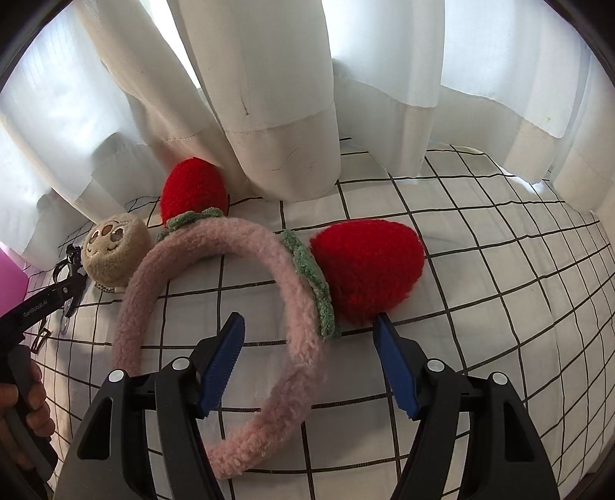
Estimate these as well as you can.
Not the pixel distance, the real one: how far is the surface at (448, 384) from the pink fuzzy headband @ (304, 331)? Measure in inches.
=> Roughly 2.4in.
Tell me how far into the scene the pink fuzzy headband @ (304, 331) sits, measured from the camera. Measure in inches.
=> Roughly 3.7in.
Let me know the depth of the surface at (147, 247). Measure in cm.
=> Roughly 15.7cm.
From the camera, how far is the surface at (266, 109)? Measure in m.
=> Roughly 0.113m.
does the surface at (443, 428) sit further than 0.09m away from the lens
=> No.
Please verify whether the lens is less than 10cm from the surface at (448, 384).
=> Yes.
